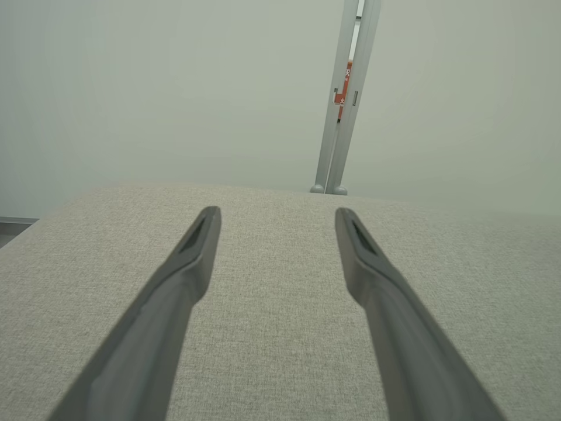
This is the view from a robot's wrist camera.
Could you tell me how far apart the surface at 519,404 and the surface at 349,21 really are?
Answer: 0.709 m
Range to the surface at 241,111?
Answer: 0.718 m
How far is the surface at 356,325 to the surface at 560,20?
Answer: 0.899 m
